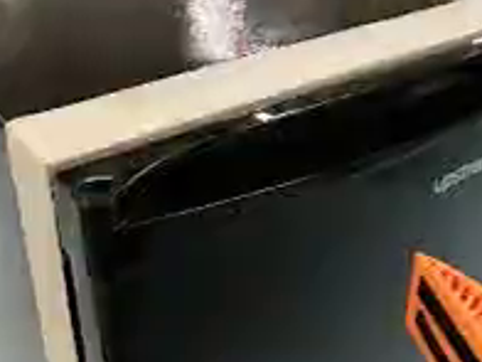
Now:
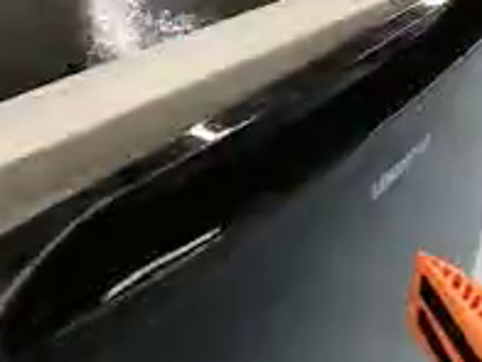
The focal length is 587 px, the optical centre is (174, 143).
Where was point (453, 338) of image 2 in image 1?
on the gripper
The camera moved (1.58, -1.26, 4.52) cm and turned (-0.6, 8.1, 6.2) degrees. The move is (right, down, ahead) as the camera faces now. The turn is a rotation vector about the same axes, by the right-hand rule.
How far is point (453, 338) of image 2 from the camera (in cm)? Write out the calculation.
Same point in image 1: it moves with the camera, so can't triangulate
Estimated depth ~ 15.3 cm
